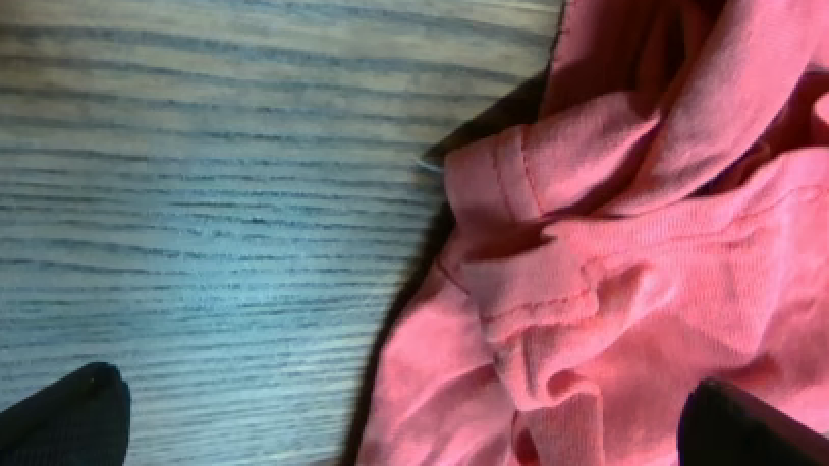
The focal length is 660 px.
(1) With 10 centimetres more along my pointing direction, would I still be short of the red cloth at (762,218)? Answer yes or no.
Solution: no
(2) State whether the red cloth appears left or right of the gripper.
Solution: right
